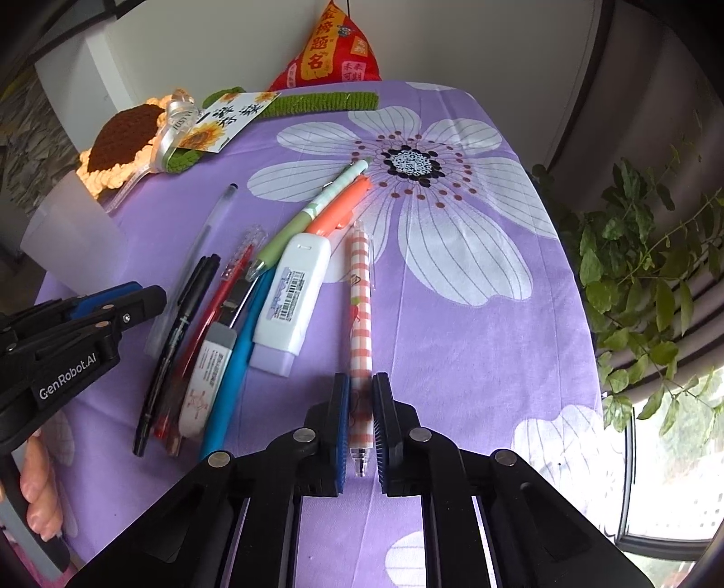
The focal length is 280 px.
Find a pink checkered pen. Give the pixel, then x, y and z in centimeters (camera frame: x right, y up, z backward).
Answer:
(361, 312), at (0.1, -0.2, -14.1)

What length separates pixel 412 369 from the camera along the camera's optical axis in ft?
0.441

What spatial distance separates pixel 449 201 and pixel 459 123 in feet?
0.445

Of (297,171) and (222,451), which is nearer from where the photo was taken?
(222,451)

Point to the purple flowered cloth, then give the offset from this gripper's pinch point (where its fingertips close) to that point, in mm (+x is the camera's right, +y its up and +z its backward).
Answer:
[453,339], offset (48, 20, -10)

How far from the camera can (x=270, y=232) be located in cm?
17.8

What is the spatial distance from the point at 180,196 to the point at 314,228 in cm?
15.9

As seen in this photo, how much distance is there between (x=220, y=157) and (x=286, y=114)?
0.294 ft

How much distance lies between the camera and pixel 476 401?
125mm

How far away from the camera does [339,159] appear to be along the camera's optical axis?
0.686 feet

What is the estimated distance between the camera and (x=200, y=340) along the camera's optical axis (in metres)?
0.140

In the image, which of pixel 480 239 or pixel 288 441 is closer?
pixel 288 441

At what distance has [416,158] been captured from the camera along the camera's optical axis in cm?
20.5

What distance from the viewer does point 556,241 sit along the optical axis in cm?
16.5

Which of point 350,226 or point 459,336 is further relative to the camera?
point 350,226

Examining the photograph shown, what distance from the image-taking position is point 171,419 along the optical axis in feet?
0.395

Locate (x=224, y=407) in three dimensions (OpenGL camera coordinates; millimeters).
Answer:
(-67, -49, -121)

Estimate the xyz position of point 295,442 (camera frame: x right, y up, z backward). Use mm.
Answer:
(-19, -39, -74)

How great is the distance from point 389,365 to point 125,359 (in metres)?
0.179
